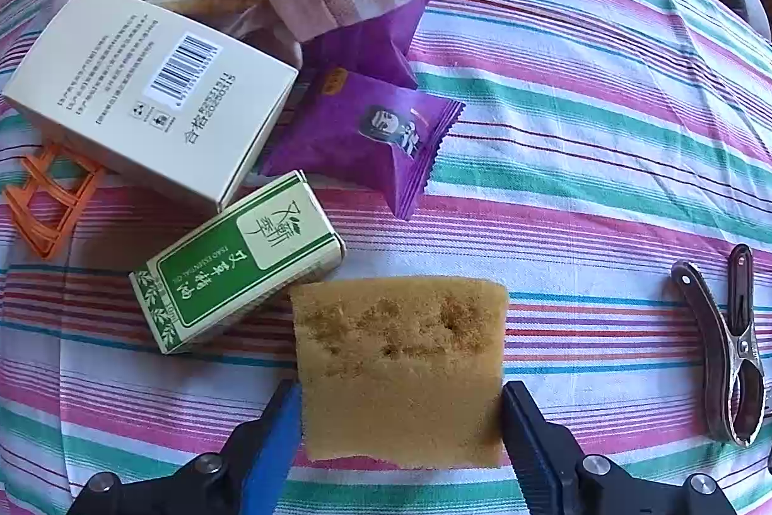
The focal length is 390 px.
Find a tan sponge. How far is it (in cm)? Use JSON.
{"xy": [403, 367], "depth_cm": 10.6}
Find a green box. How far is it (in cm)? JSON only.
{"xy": [239, 259], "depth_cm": 11.1}
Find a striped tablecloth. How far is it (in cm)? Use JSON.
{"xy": [592, 127], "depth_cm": 16.3}
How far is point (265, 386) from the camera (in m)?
0.128
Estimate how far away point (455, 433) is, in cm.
10.5
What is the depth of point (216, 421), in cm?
12.3
